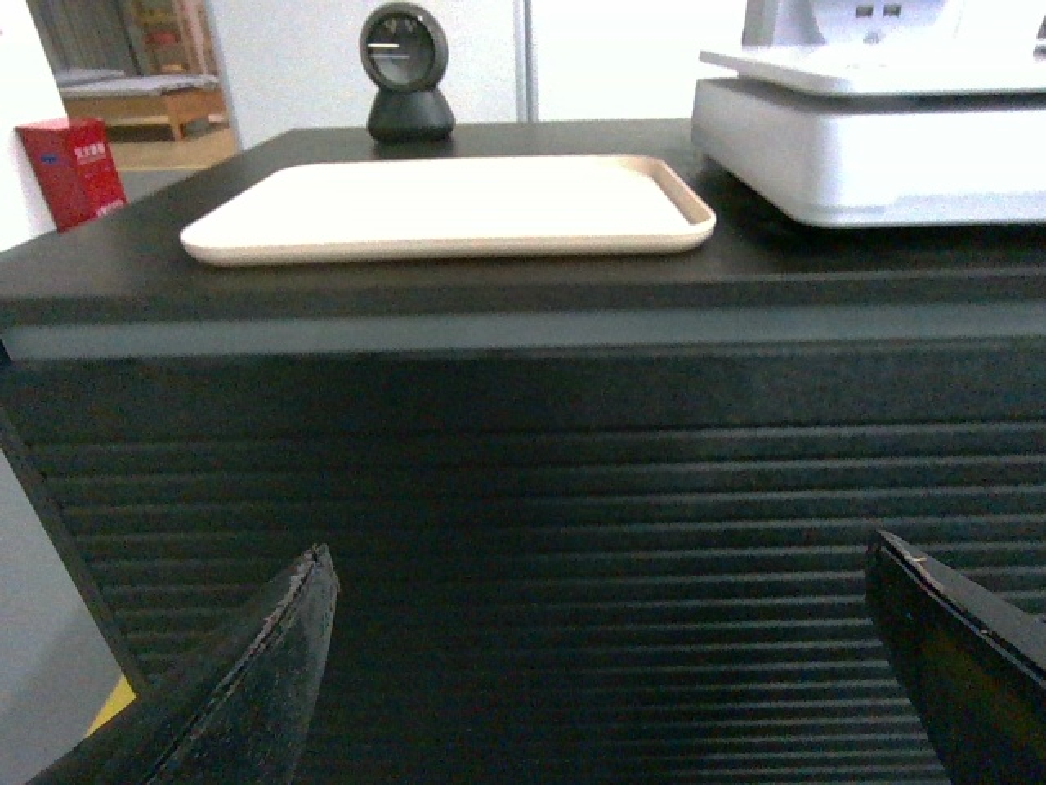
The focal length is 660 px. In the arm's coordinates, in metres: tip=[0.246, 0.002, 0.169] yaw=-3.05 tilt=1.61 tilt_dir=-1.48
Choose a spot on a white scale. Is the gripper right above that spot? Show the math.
White scale: pixel (880, 113)
Going straight down, the gripper lands at: (585, 757)
Offset right in the image ~ 0.156 m
Offset up in the image ~ 0.261 m
Image right, in the arm's axes = (cos(yaw), sin(yaw)) = (cos(-3.05), sin(-3.05)) = (-0.996, -0.091)
Image up, in the arm's axes = (-sin(yaw), cos(yaw)) = (0.091, -0.996)
Move = offset right * image right + offset up * image up = 0.156 * (-0.996, -0.091) + 0.261 * (0.091, -0.996) = (-0.132, -0.274) m
New position = tip + move = (0.246, 0.002) + (-0.132, -0.274) = (0.114, -0.272) m
Length of the move = sqrt((-0.132)**2 + (-0.274)**2) = 0.304 m
Lined up (within 0.02 m)? 0.304 >= 0.02, so no
